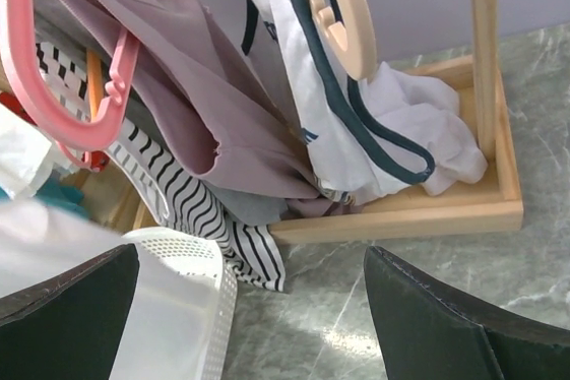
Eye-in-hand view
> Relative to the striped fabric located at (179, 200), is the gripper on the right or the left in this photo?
right
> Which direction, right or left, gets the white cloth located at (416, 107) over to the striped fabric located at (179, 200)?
left
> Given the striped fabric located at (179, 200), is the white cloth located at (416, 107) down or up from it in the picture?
up
